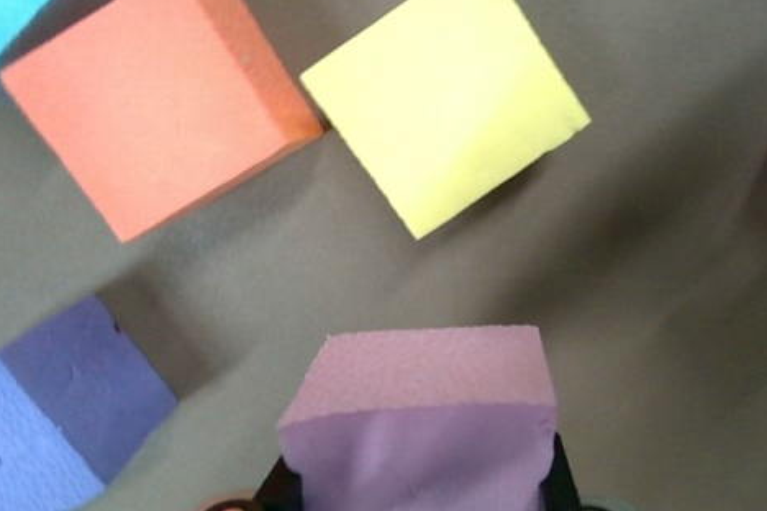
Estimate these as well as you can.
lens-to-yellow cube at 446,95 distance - 185 millimeters
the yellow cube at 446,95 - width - 62 millimeters
